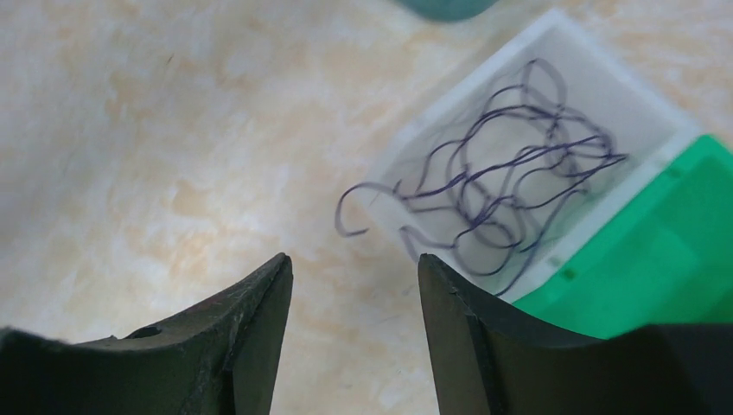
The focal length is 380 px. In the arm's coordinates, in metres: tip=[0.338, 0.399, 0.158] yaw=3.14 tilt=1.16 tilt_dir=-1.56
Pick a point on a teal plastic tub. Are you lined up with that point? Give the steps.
Teal plastic tub: at (647, 274)
Going straight down, the gripper lands at: (363, 289)
Offset right in the picture ≈ 0.213 m
Offset up in the picture ≈ 0.009 m
Picture right, in the arm's axes = (cos(yaw), sin(yaw)) = (cos(3.14), sin(3.14)) = (-1.000, 0.002)
Picture up, in the arm's axes = (-sin(yaw), cos(yaw)) = (-0.002, -1.000)
Move = offset right × picture right + offset up × picture up = 0.213 × (-1.000, 0.002) + 0.009 × (-0.002, -1.000) = (-0.213, -0.009) m
Target = tip + move = (0.338, 0.399) + (-0.213, -0.009) = (0.125, 0.390) m
Length of the move = √((-0.213)² + (-0.009)²) = 0.213 m
Lined up (within 0.02 m)? 0.213 ≥ 0.02, so no
